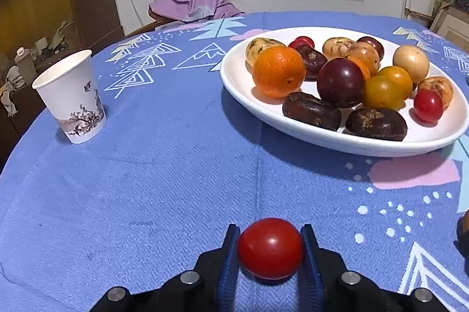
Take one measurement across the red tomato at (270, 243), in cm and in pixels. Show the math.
Real size ≈ 3.0 cm
Endpoints: (270, 217), (270, 281)
Size in the image = 281 − 217 = 64 px
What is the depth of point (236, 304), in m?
0.111
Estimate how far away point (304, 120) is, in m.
0.158
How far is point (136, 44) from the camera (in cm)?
40.1
